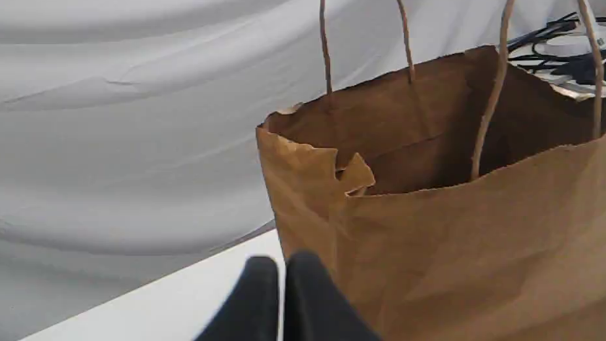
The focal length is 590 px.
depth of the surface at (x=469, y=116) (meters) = 0.477
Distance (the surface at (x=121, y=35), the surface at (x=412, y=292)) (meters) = 0.946
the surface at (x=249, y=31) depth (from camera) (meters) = 1.241
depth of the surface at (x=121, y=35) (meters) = 1.116
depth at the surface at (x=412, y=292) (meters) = 0.328
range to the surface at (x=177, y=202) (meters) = 1.338
